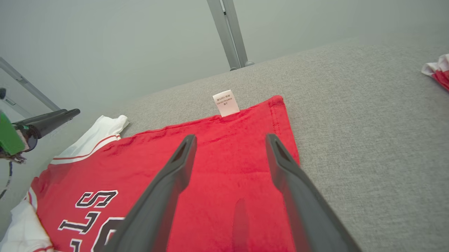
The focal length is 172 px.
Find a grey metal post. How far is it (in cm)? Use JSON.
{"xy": [227, 35], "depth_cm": 55.0}
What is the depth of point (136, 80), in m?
0.698
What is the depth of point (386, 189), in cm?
13.0
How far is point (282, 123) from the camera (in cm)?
19.4
